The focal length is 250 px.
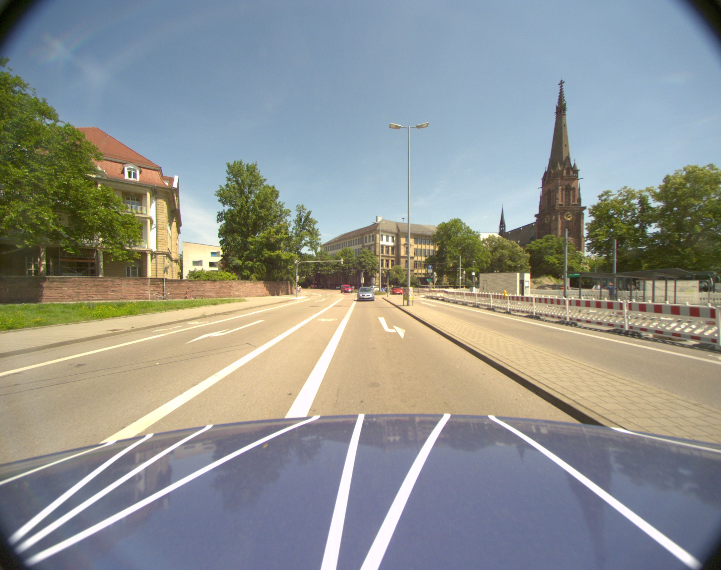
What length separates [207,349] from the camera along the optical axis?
707 centimetres

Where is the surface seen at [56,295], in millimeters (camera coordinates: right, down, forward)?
(-26487, 644, 21949)

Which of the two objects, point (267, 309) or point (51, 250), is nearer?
point (267, 309)

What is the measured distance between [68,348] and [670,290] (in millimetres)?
34178

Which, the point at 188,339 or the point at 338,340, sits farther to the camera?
the point at 188,339

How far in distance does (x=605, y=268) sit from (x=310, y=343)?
6815cm

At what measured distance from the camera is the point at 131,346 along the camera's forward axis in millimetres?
7782

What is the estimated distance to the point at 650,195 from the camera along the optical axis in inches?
1701

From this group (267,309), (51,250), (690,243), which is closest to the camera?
(267,309)

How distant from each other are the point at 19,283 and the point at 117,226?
8067 mm

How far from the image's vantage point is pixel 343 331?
9412mm

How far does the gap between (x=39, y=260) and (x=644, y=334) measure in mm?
49357

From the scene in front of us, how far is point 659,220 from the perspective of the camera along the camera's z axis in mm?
40778

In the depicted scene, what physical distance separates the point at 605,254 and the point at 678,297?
3988 cm

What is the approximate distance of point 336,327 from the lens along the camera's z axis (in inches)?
412

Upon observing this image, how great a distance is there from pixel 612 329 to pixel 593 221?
196 ft

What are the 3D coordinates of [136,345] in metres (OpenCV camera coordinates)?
(-6.97, 1.78, 7.84)

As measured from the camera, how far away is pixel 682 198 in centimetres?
3943

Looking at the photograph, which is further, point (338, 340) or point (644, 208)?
point (644, 208)

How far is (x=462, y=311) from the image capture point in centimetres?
1624

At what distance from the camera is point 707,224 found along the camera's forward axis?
121ft

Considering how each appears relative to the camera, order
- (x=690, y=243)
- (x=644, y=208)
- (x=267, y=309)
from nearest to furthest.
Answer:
(x=267, y=309), (x=690, y=243), (x=644, y=208)

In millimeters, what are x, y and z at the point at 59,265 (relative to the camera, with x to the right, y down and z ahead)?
(-35915, -2701, 30099)
